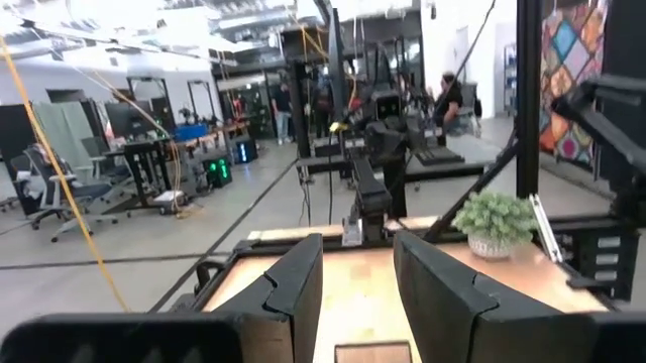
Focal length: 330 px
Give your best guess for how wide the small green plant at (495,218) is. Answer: About 0.099 m.
